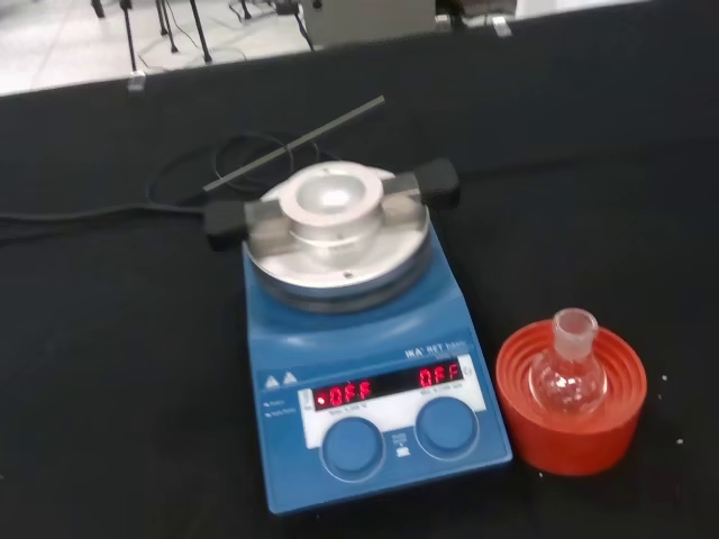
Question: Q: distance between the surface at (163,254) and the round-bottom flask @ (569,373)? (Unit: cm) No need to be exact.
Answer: roughly 40 centimetres

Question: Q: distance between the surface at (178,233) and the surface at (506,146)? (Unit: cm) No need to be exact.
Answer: roughly 35 centimetres

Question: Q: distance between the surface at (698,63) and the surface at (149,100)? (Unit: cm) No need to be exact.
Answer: roughly 67 centimetres

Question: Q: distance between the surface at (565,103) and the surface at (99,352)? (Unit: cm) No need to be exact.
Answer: roughly 56 centimetres

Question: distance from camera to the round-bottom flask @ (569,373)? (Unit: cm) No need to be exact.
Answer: 44 centimetres or so.

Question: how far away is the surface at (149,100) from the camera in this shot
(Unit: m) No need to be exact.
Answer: I'd say 0.89 metres.

